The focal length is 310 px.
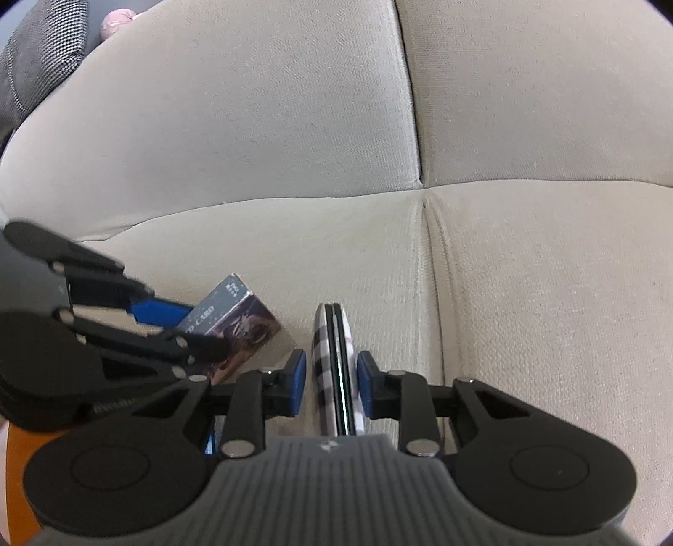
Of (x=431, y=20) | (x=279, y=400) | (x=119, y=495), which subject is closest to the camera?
(x=119, y=495)

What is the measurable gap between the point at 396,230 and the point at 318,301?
105 millimetres

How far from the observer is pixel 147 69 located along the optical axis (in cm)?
28.8

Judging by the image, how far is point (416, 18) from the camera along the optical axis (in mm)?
215

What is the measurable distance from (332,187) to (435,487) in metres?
0.348

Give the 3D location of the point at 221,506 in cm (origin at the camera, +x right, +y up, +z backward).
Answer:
(-1.8, -3.7, -3.9)

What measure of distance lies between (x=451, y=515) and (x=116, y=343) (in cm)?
13.1

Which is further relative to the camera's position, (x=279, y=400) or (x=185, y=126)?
(x=185, y=126)

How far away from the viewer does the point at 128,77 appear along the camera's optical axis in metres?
0.295

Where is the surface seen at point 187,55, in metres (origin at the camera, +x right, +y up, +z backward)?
(-0.174, 0.273, -0.275)

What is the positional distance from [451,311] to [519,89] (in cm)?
23.6

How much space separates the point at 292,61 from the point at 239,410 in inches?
12.94

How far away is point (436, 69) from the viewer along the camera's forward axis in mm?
246

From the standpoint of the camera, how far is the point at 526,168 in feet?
0.916

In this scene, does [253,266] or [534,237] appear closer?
[534,237]

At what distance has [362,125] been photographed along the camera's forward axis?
30.1 centimetres

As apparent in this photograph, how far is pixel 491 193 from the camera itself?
30.0 cm

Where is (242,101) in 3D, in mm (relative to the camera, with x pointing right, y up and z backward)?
(-102, 203, -304)

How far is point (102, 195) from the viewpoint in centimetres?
42.3

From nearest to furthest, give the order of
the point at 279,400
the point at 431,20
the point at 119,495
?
the point at 119,495, the point at 279,400, the point at 431,20

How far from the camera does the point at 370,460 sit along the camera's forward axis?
0.053 m

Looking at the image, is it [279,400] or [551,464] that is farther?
[279,400]

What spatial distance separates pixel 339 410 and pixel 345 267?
0.182 metres
